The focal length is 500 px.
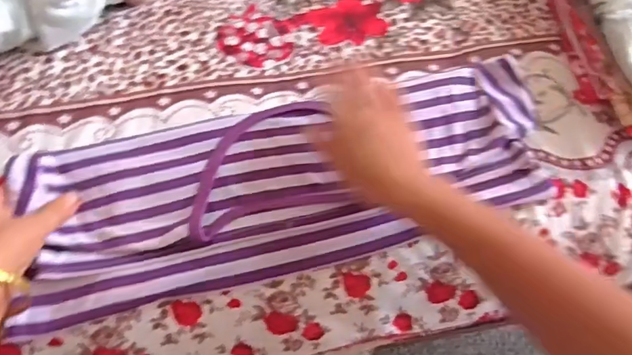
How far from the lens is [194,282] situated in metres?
0.440

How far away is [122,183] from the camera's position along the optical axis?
47.1 cm

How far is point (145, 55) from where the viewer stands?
1.861ft

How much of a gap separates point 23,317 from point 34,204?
91 millimetres

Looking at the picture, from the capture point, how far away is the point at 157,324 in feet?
1.450

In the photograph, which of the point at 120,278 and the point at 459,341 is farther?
the point at 459,341

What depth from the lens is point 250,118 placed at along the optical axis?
48.8 centimetres

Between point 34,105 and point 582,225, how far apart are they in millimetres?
554

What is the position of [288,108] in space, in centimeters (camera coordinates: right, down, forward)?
(-2.5, -6.8, 49.4)

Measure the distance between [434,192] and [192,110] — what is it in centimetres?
27.6

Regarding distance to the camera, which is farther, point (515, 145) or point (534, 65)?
point (534, 65)

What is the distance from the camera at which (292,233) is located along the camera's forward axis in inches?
17.38

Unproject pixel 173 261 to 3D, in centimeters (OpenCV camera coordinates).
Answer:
(-11.8, 7.0, 43.7)

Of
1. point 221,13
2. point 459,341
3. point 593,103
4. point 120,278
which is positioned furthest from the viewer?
point 459,341

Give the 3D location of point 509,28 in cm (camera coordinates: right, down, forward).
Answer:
(22.5, -17.3, 56.1)

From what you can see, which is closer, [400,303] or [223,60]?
[400,303]

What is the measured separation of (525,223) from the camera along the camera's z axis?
0.453 m

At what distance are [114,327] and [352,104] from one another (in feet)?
0.892

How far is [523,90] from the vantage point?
1.636 feet

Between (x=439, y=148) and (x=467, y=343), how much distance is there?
53.5 cm

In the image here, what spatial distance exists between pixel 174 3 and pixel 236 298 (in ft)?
1.196

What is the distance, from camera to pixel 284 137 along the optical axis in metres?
0.466

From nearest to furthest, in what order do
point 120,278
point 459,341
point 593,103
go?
1. point 120,278
2. point 593,103
3. point 459,341
